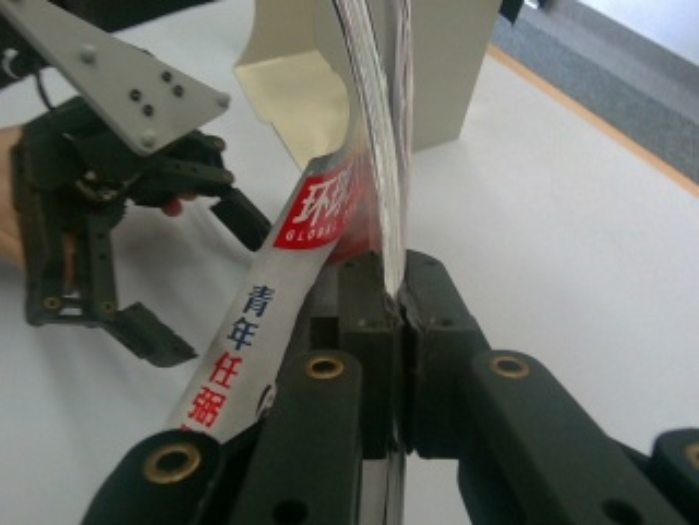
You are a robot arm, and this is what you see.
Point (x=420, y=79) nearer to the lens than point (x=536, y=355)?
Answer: Nope.
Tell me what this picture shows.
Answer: A black gripper holds a magazine with Chinese text on its cover over a white table, with a second gripper at the left and a cream-coloured holder behind.
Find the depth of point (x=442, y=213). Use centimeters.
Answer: 35.3 cm.
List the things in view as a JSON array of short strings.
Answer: ["magazine", "black gripper holding the magazine", "second black gripper", "cream-coloured holder", "white table", "part of a hand", "grey floor"]
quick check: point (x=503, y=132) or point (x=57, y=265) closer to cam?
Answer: Point (x=57, y=265).
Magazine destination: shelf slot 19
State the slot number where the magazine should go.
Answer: The magazine should go in shelf slot 19.
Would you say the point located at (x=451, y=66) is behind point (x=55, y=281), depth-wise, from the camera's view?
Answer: Yep.
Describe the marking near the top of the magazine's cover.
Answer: White lettering on a red block
